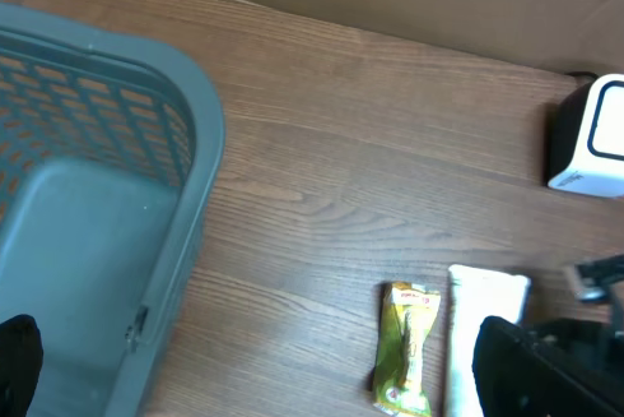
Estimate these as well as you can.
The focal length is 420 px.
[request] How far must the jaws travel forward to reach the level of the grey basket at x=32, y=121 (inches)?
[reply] Around 13.4 in forward.
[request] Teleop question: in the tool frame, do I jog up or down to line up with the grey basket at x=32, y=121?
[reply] It's down.
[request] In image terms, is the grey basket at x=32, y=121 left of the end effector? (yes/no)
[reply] Yes
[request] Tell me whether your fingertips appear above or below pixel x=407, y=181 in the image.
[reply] The fingertips appear below pixel x=407, y=181 in the image.
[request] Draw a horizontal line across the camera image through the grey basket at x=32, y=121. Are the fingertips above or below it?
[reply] In the camera image, the fingertips are below the grey basket at x=32, y=121.
